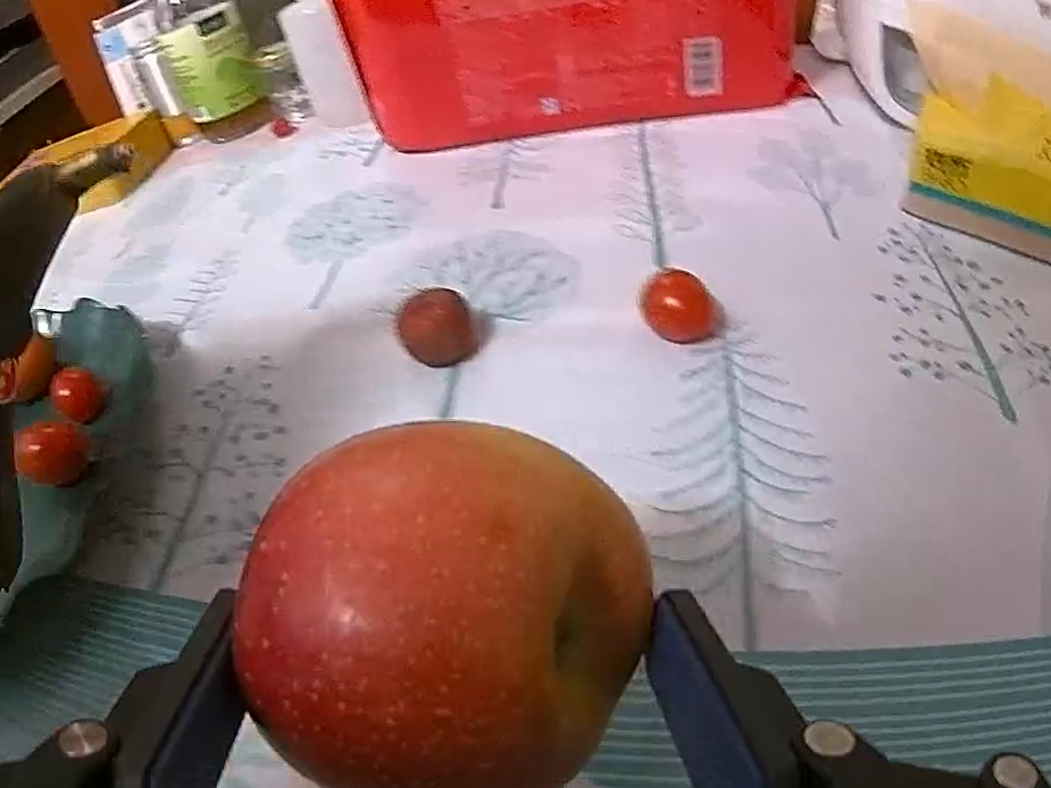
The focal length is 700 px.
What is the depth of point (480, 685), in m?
0.087
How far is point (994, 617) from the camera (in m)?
0.158
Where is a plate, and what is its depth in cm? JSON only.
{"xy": [39, 525], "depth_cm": 27.4}
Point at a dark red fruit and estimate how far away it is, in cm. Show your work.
Location: (436, 326)
Opposite edges: (414, 293), (461, 363)
Size in the image = sqrt((461 - 414)**2 + (363 - 293)**2) = 84 px
Physical size ~ 3.4 cm
Depth = focal length * physical size / size in the image = 700 * 3.4 / 84 = 28.3 cm
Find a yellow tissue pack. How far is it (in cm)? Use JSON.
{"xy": [1029, 168], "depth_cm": 22.4}
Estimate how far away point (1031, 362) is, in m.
0.213
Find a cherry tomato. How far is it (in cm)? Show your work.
Location: (678, 303)
Opposite edges: (678, 269), (678, 342)
Size in the image = 342 - 269 = 73 px
Physical size ~ 2.8 cm
Depth = focal length * physical size / size in the image = 700 * 2.8 / 73 = 26.8 cm
